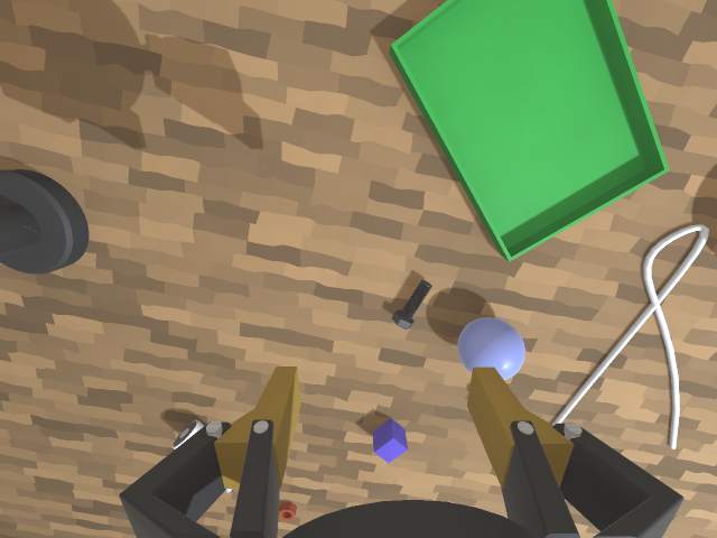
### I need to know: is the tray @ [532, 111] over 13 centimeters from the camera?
Yes

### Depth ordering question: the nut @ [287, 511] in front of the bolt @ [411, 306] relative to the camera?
No

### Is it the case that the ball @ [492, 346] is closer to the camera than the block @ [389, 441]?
Yes

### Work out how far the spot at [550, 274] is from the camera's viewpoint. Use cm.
Approx. 29 centimeters

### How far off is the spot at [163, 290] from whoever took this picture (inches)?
Approx. 12 inches

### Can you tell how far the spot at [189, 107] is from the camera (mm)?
Approx. 250 millimeters

